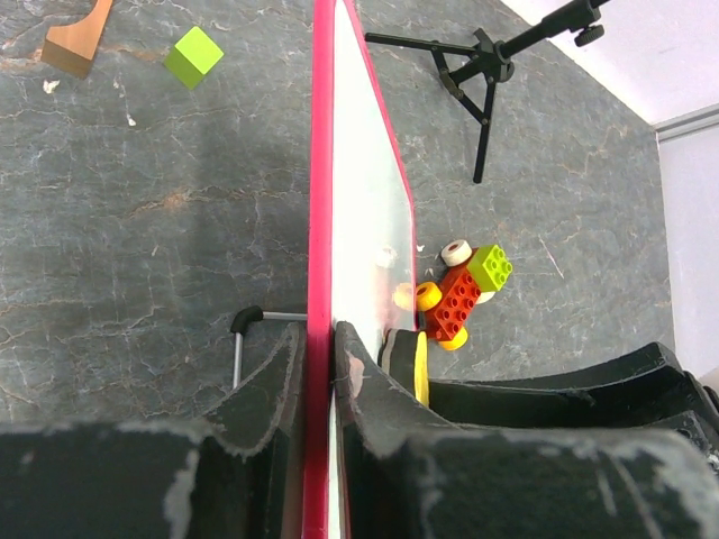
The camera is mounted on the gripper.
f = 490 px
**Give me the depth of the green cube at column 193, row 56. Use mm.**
Approx. 310 mm.

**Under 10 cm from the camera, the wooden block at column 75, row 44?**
No.

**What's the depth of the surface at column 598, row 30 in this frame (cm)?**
Approx. 40.8 cm.

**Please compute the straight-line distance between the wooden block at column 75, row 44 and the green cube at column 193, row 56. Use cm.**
Approx. 7.1 cm.

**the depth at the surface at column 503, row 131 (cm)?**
Approx. 57.7 cm.

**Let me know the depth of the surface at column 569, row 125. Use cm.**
Approx. 68.3 cm.

